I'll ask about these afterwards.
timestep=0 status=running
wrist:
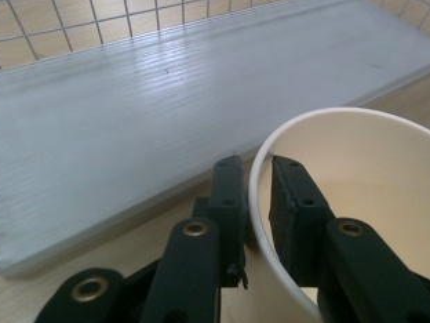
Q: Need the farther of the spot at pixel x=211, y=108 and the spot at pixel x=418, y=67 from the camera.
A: The spot at pixel x=418, y=67 sits farther back.
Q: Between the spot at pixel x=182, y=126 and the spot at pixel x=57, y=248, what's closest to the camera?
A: the spot at pixel x=57, y=248
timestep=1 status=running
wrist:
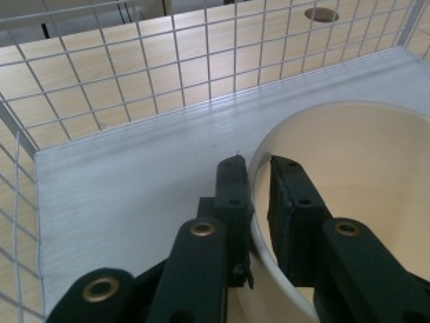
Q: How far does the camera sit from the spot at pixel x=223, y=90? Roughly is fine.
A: Estimated at 31 cm.
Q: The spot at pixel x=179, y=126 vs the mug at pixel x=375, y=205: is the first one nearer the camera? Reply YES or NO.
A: NO
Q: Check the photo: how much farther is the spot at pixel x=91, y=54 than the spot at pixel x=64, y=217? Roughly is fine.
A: 16 cm behind.
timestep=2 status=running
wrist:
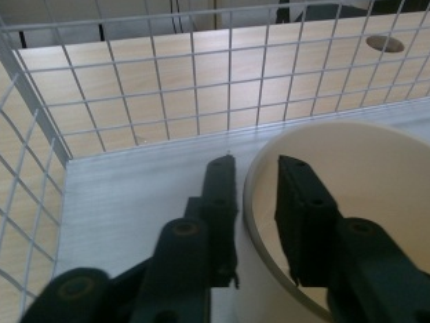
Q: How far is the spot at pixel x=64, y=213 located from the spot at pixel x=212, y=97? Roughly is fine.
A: I get 18 cm.
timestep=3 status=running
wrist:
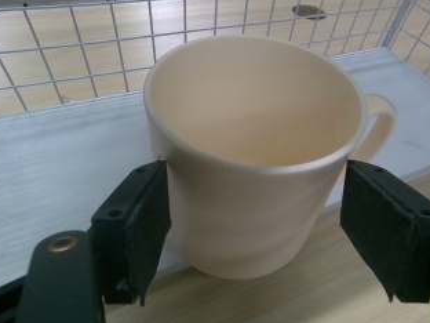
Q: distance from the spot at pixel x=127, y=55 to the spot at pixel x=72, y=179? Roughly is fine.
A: approx 17 cm
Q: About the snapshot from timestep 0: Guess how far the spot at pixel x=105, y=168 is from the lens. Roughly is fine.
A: Around 18 cm.
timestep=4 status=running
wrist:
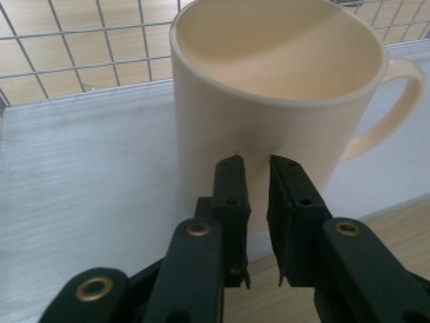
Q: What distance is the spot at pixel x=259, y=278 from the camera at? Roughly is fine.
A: 16 cm.
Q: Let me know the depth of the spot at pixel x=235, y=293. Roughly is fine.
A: Maybe 16 cm.
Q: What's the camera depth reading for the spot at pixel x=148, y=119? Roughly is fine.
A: 21 cm, roughly.
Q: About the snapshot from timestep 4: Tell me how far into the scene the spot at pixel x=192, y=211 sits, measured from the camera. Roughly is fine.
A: It's roughly 17 cm from the lens.
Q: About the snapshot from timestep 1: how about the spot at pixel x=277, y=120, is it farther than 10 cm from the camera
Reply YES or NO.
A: YES
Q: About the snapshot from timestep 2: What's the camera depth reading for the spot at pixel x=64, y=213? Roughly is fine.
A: The spot at pixel x=64, y=213 sits about 20 cm away.
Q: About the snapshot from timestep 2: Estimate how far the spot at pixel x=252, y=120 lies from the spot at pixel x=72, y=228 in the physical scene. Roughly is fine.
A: They're about 17 cm apart.
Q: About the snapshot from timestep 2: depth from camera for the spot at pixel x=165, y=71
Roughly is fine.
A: The depth is 35 cm.
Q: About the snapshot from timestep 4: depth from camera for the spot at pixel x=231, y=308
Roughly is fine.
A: Somewhere near 15 cm.
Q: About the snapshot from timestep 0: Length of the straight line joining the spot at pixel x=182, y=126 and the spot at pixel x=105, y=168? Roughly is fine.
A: Just about 6 cm.
